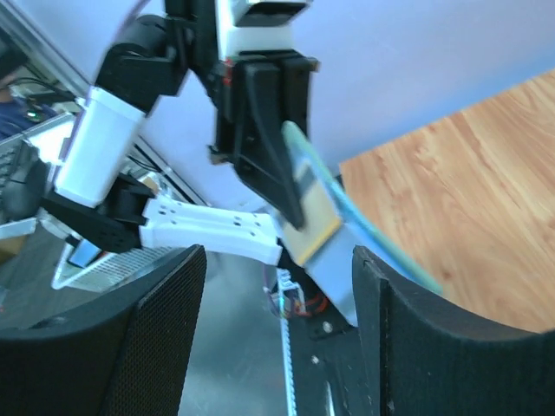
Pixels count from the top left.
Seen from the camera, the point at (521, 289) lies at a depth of 46.7 cm.
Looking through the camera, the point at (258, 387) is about 56.9 cm away.
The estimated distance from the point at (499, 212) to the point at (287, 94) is 44.1 cm.
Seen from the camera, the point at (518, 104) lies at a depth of 66.2 cm.
